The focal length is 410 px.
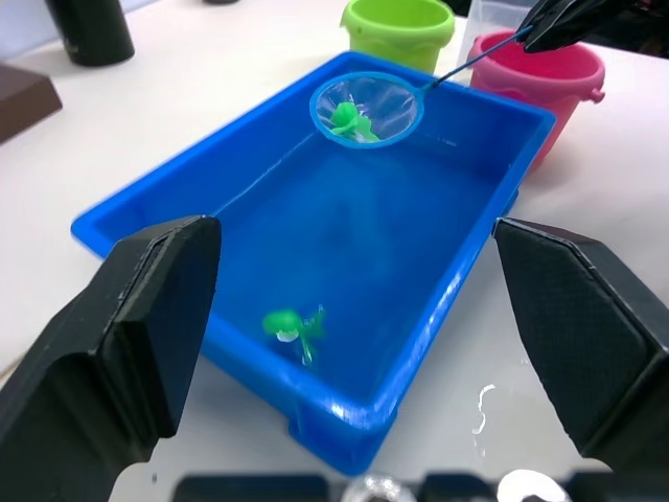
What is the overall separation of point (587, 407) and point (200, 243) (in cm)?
7.5

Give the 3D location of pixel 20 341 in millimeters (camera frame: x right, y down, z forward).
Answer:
(-169, 49, 213)

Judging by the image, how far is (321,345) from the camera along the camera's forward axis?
21.8 cm

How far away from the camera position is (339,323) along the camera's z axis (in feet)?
0.749

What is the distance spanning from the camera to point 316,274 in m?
0.254

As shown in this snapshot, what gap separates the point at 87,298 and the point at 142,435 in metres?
0.024

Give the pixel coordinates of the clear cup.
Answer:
(488, 14)

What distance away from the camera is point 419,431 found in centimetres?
19.5

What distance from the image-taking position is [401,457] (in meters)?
0.186

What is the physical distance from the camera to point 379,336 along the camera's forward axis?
22.4cm

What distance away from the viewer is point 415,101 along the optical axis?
266 mm

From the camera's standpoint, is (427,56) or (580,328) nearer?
(580,328)

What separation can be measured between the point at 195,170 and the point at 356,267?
118mm

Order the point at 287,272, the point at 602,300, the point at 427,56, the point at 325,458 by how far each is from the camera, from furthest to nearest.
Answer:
the point at 427,56 → the point at 287,272 → the point at 325,458 → the point at 602,300

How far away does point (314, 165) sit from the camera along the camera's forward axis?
32.9cm

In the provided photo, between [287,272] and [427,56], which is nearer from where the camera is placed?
[287,272]

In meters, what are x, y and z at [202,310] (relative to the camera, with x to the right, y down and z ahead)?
(-0.027, 0.012, 0.083)

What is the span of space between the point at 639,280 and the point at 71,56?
0.610 m
